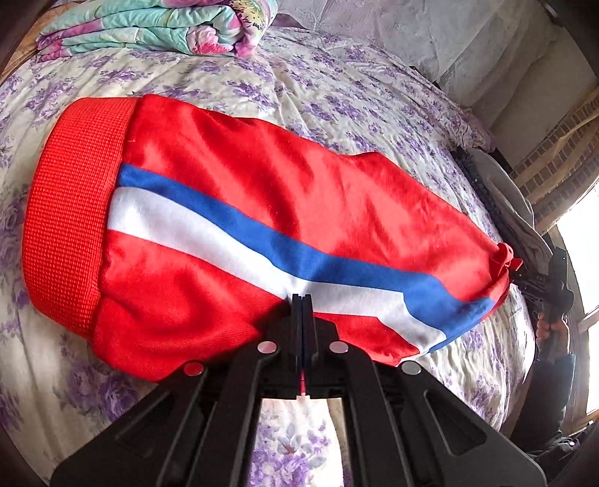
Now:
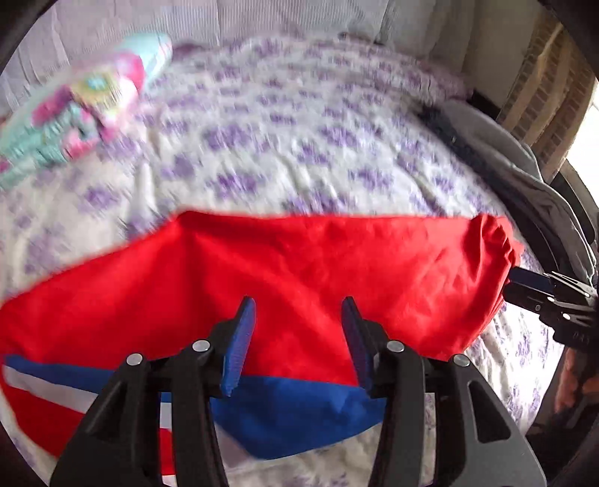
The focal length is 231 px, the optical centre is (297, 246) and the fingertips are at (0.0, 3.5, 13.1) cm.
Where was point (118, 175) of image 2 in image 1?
[265, 86]
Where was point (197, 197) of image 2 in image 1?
[343, 139]
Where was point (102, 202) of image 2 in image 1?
[257, 97]
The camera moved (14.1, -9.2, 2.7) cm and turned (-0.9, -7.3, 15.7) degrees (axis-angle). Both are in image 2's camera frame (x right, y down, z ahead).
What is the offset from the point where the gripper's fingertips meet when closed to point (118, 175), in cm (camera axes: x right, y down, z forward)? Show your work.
In image 1: (265, 86)
Lens distortion: too large to triangulate
Estimated depth ≈ 19.0 cm
Right of the camera ≈ -19.9 cm
Down from the camera ≈ -7.9 cm
Offset = (right, down, depth) - fingertips = (-19.9, -7.9, 19.0) - (0.0, 3.5, 13.1) = (-19.9, -11.4, 5.9) cm
If I closed now, would that point be between the fingertips? no
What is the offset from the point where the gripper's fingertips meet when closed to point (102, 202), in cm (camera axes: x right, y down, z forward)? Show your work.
In image 1: (257, 97)
Lens distortion: too large to triangulate
Estimated depth ≈ 16.5 cm
Right of the camera ≈ -19.4 cm
Down from the camera ≈ -4.3 cm
Offset = (right, down, depth) - fingertips = (-19.4, -4.3, 16.5) - (0.0, 3.5, 13.1) = (-19.4, -7.8, 3.4) cm
If I closed now, would that point be between the fingertips? no
